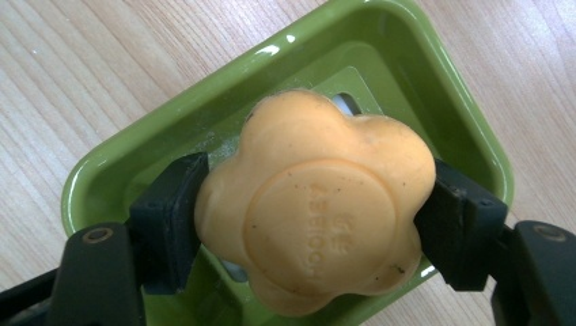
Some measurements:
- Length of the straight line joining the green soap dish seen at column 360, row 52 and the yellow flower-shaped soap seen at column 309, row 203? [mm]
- They're about 72 mm apart.
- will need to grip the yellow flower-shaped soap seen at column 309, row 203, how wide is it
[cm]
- Close to 5.3 cm.
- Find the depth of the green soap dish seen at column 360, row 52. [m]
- Looks like 0.110 m.
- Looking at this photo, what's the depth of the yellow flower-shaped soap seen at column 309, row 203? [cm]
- Approximately 6.4 cm.
